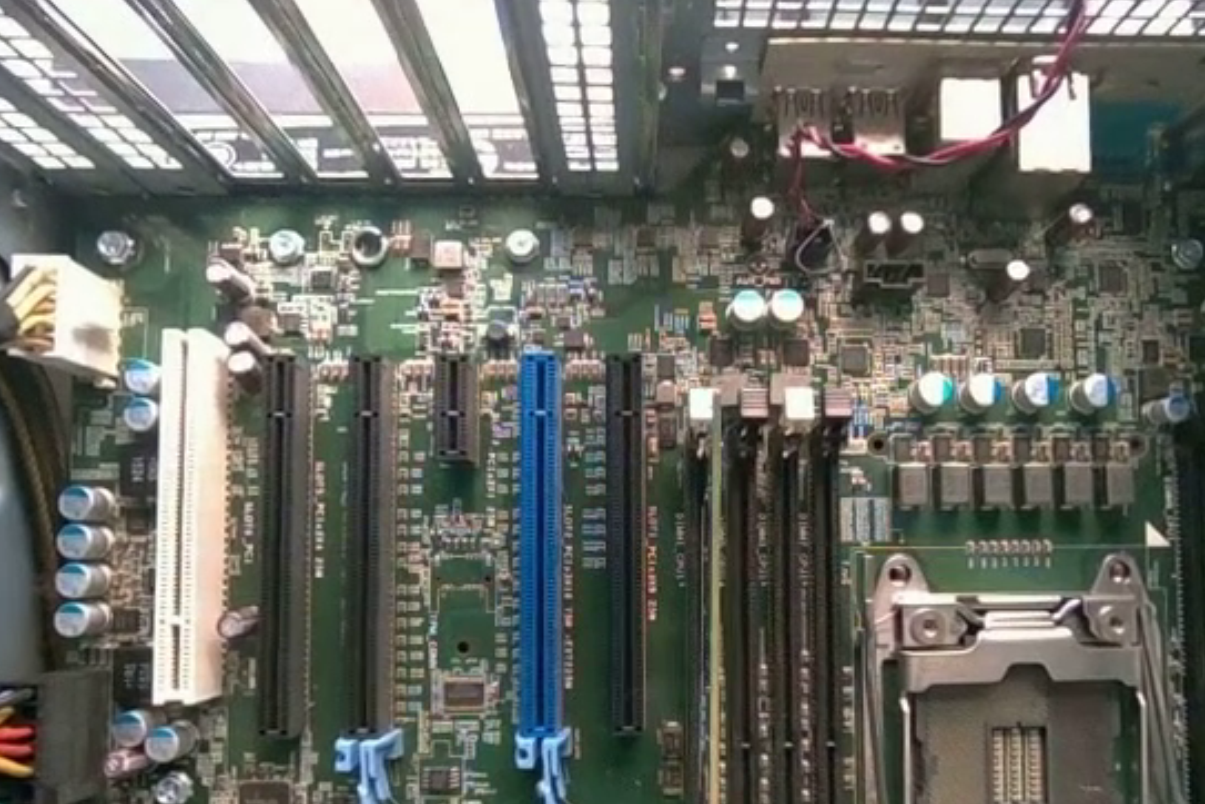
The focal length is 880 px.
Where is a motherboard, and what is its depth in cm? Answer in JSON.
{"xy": [547, 538], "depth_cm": 20.5}
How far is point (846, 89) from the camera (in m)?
0.20
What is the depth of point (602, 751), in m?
0.21
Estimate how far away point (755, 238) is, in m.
0.22
